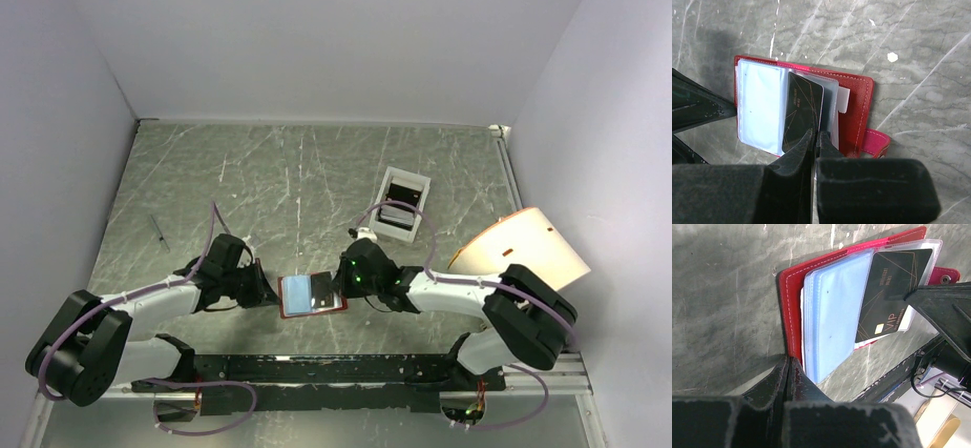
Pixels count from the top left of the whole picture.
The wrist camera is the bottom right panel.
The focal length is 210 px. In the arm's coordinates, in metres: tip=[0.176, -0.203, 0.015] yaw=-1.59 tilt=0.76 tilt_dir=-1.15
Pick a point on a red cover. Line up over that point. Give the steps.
Red cover: pixel (792, 308)
Spot straight below the gripper: (790, 354)
Offset right in the picture ~ -0.002 m
Offset up in the picture ~ 0.041 m
Picture right, in the arm's axes = (cos(yaw), sin(yaw)) = (cos(-1.59), sin(-1.59)) = (-0.019, -1.000)
Picture up, in the arm's axes = (-sin(yaw), cos(yaw)) = (1.000, -0.019)
Move = offset right * picture right + offset up * picture up = -0.002 * (-0.019, -1.000) + 0.041 * (1.000, -0.019) = (0.041, 0.001) m
Goal = tip + move = (0.176, -0.203) + (0.041, 0.001) = (0.217, -0.202) m
Length of the move = sqrt(0.041**2 + 0.001**2) = 0.041 m
Lined up before the move (within 0.02 m)? 0.041 >= 0.02, so no
